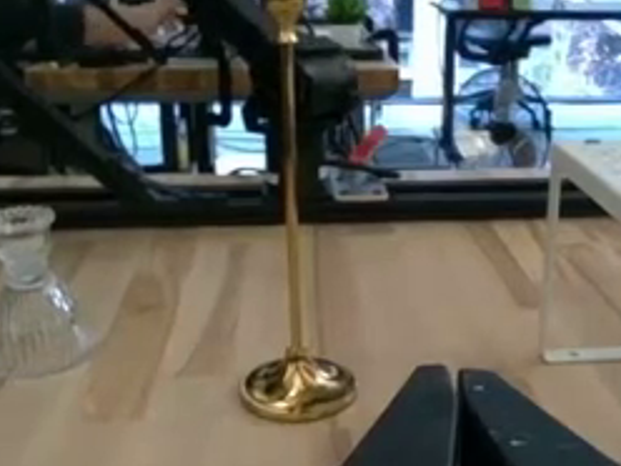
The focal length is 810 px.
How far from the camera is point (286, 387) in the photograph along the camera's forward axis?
1.499 feet

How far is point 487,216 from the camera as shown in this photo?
761mm

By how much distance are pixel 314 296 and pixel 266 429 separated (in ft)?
0.58

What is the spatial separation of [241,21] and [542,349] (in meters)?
0.42

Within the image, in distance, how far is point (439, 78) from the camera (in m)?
3.36

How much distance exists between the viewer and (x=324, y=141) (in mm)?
747

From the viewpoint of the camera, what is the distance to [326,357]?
0.51 metres

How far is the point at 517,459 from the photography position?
7.4 centimetres

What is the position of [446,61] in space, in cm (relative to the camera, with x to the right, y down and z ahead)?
(55.1, -68.1, 321.7)

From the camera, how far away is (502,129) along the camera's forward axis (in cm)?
321.9

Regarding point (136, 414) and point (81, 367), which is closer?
point (136, 414)

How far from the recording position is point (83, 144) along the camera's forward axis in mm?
754

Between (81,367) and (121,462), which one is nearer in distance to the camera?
(121,462)

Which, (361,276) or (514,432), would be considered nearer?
(514,432)

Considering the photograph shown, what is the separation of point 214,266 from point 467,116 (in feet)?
9.08

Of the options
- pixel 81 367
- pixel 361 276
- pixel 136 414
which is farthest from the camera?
pixel 361 276

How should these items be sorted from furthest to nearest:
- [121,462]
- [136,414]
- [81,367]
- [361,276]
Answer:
[361,276]
[81,367]
[136,414]
[121,462]

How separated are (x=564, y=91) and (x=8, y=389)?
127.22 inches

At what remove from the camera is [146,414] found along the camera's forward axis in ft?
1.48

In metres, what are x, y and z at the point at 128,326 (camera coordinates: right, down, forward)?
(-0.120, 0.064, 0.556)

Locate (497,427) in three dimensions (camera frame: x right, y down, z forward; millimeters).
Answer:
(20, 20, 82)

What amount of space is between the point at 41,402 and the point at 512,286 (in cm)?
33.7

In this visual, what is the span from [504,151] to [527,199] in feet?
8.38
